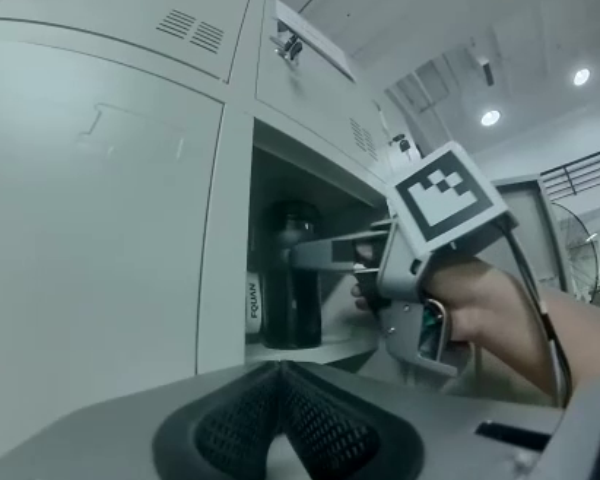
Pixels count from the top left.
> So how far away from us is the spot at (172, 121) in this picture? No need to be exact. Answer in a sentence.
The spot at (172, 121) sits 132 millimeters from the camera.
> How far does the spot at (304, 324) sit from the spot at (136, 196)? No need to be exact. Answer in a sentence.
Measured point to point, the spot at (136, 196) and the spot at (304, 324) are 223 millimeters apart.
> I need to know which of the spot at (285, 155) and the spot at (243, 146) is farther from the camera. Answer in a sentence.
Seen from the camera, of the spot at (285, 155) and the spot at (243, 146) the further one is the spot at (285, 155).
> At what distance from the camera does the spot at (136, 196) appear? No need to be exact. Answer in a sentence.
Looking through the camera, the spot at (136, 196) is about 105 millimeters away.
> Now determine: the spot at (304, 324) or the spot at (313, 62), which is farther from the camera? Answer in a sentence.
Seen from the camera, of the spot at (304, 324) and the spot at (313, 62) the further one is the spot at (313, 62).
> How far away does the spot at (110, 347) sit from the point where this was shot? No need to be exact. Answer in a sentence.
In this image, the depth of the spot at (110, 347) is roughly 76 millimeters.
